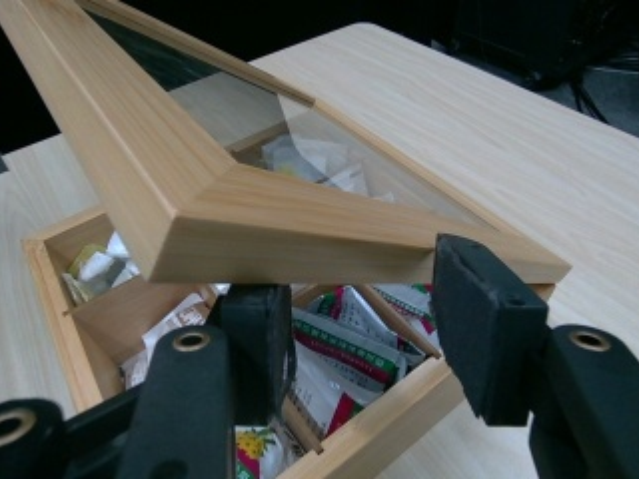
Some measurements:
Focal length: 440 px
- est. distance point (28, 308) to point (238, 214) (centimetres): 34
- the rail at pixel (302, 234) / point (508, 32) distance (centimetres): 185
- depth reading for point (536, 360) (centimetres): 7
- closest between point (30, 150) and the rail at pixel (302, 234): rail at pixel (302, 234)
